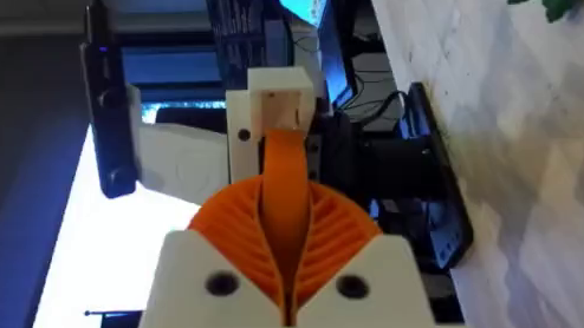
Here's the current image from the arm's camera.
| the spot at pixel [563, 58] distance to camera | 0.25 m |
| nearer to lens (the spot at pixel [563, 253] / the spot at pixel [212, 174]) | the spot at pixel [563, 253] |
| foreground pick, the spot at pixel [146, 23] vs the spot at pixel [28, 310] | the spot at pixel [28, 310] |
